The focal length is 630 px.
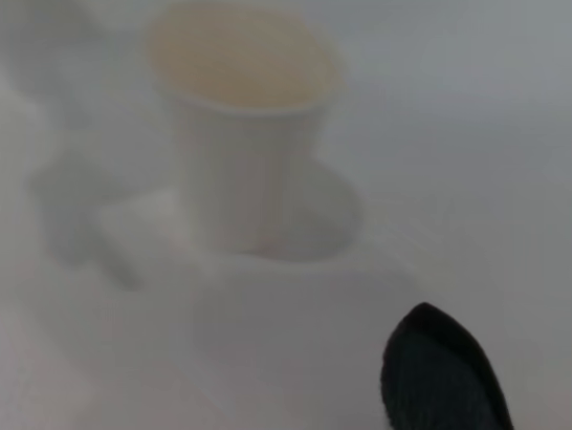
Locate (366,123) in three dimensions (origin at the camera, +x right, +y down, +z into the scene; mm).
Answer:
(44, -51, 349)

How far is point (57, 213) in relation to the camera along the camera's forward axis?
0.275 metres

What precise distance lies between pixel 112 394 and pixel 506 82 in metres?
0.302

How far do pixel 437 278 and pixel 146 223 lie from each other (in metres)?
0.130

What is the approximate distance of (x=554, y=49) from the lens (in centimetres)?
43.3

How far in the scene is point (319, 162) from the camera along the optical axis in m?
0.321

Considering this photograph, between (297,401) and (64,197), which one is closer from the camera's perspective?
(297,401)

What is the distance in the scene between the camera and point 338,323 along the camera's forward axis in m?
0.256

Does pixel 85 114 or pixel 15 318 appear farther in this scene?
pixel 85 114

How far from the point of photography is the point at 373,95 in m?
0.367

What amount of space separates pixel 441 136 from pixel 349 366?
6.28 inches

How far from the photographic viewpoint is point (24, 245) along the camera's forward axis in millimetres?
261

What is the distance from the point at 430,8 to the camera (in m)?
0.450

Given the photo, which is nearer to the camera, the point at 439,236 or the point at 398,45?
the point at 439,236

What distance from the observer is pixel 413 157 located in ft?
1.095

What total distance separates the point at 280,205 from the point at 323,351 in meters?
0.069

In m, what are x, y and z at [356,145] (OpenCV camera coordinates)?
(0.038, -0.037, 0.335)

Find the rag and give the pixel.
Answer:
[445, 386]
